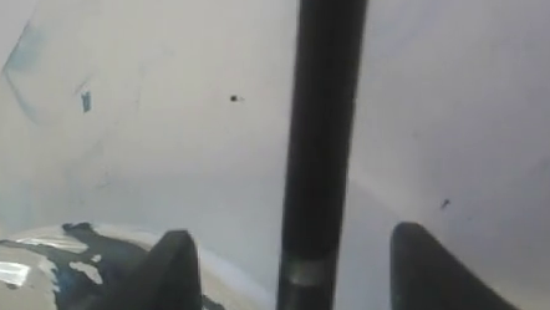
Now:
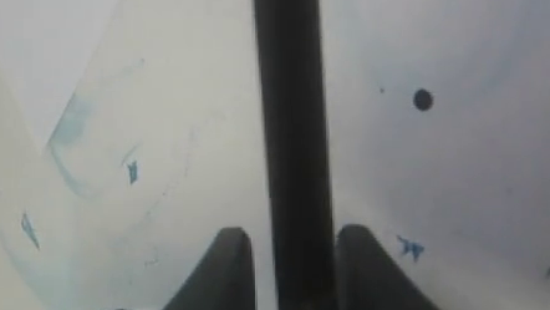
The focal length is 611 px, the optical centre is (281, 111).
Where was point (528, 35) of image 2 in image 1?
[436, 0]
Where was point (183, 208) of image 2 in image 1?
[133, 138]
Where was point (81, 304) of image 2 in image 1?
[35, 223]
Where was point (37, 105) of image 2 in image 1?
out of view
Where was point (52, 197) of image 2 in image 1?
[7, 122]
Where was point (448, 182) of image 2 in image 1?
[365, 124]
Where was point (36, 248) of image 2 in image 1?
out of view
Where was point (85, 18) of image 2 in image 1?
out of view
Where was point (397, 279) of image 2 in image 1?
on the gripper
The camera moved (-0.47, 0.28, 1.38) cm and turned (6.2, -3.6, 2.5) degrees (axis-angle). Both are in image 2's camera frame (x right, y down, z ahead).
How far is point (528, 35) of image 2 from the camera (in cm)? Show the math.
In image 1: (436, 0)
Lens distortion: small
Corrected for the turn = (436, 0) rotated by (-6.2, 3.6, -2.5) degrees = (471, 58)
Disparity in x = 471 - 528 = -57 px
Pixels from centre = 471 - 281 = 190 px
Depth = (focal length · move right - pixels from centre · move ahead) / disparity = (611 · (-0.47) - 190 · 1.38) / (-57) = (-287.17 - 262.2) / (-57) = -549.37 / (-57) = 9.6 cm
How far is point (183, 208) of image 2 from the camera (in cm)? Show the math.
In image 1: (133, 138)
Lens distortion: small
Corrected for the turn = (133, 138) rotated by (-6.2, 3.6, -2.5) degrees = (174, 210)
Disparity in x = 174 - 183 = -9 px, too small to triangulate
Depth by eye ≈ 19.2 cm
